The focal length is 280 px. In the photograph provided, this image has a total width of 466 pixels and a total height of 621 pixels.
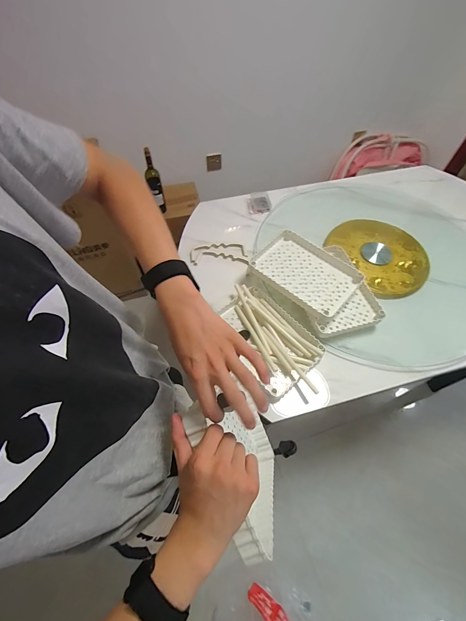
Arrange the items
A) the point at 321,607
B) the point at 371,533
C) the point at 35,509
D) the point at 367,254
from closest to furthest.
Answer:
the point at 35,509, the point at 367,254, the point at 321,607, the point at 371,533

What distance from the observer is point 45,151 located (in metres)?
0.304

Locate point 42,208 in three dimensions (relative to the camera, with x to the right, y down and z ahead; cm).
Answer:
(-21.1, -11.3, 31.0)

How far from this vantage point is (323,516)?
1126mm

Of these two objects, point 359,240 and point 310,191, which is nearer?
point 359,240

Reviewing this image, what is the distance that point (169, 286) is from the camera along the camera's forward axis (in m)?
0.341

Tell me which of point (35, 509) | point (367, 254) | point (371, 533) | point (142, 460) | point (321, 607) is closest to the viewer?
point (35, 509)

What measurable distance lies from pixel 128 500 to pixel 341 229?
3.327 ft

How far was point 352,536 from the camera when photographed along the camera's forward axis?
1105 millimetres

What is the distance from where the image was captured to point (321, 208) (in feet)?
3.659

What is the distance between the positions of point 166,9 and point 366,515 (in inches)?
96.42

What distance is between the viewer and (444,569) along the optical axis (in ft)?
3.629

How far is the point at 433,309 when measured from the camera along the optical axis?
96.4 centimetres

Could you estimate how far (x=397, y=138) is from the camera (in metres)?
1.783

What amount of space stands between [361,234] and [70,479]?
3.438 feet

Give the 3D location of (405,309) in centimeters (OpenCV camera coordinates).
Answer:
(63.2, -0.3, 102.5)

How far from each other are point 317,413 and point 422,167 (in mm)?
1243

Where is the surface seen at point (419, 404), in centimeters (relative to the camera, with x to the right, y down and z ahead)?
(99.2, 50.2, 148.3)

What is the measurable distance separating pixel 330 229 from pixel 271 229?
22.5cm

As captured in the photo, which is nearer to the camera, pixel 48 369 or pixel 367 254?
pixel 48 369

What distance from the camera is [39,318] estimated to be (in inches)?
9.78

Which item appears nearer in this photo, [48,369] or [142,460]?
[48,369]

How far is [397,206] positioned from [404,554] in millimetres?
1408
